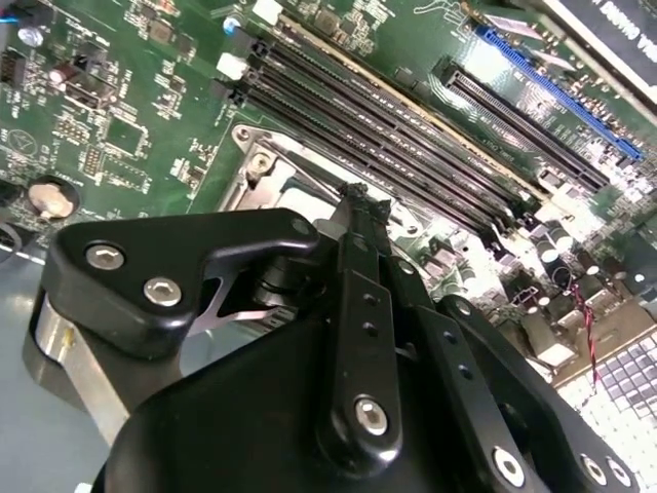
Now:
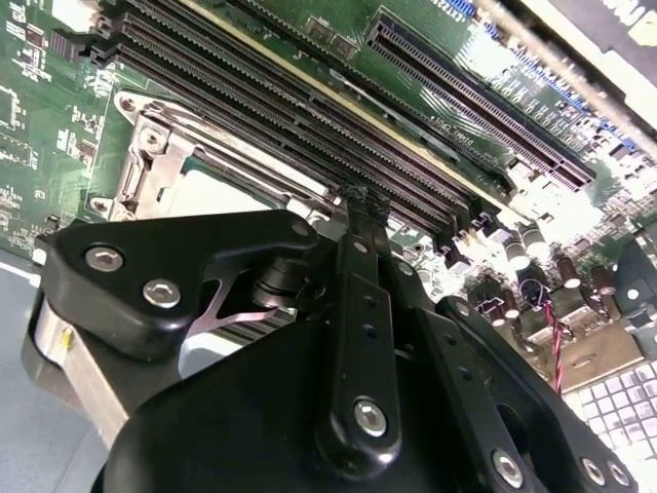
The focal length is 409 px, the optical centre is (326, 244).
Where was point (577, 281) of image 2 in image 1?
[596, 268]
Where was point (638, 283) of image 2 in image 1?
[643, 269]
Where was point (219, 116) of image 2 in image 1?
[318, 144]
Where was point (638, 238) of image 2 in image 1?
[640, 231]
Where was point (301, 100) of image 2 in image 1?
[387, 129]
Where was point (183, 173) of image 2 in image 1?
[282, 191]
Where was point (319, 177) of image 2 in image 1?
[391, 191]
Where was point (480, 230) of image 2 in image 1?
[523, 227]
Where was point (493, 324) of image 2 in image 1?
[526, 312]
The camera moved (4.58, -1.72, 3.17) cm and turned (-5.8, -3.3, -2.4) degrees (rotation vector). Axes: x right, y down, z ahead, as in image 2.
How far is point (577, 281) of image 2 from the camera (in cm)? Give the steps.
Same point in image 1: (596, 268)
Lens distortion: small
With the camera's turn undone = (596, 268) rotated by (5.8, 3.3, 2.4) degrees = (630, 239)
Parallax in x = 630 - 577 = 53 px
Pixels from centre = 630 - 326 = 304 px
Depth = (focal length * move right - pixels from centre * move ahead) / parallax = (409 * 4.58 - 304 * 3.17) / 53 = (1873.22 - 963.68) / 53 = 909.54 / 53 = 17.2 cm
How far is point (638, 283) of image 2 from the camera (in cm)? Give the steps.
Same point in image 1: (643, 269)
Lens distortion: small
With the camera's turn undone = (643, 269) rotated by (5.8, 3.3, 2.4) degrees = (681, 242)
Parallax in x = 681 - 638 = 43 px
Pixels from centre = 681 - 326 = 355 px
Depth = (focal length * move right - pixels from centre * move ahead) / parallax = (409 * 4.58 - 355 * 3.17) / 43 = (1873.22 - 1125.35) / 43 = 747.87 / 43 = 17.4 cm
